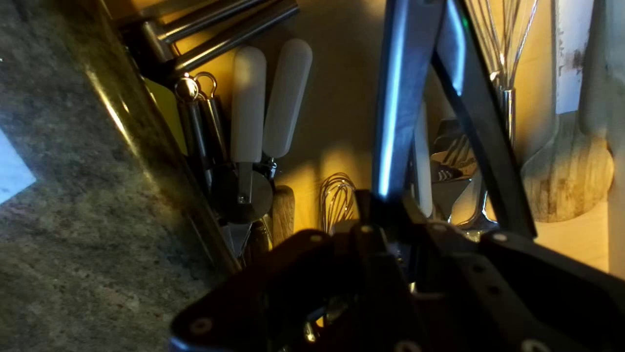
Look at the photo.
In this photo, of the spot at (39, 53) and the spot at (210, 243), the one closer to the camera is the spot at (39, 53).
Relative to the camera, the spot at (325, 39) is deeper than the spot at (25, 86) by 15 centimeters.
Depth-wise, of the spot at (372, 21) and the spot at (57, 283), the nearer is the spot at (57, 283).
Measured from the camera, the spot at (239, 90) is 32 centimeters away.
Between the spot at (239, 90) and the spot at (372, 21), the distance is 13 centimeters.
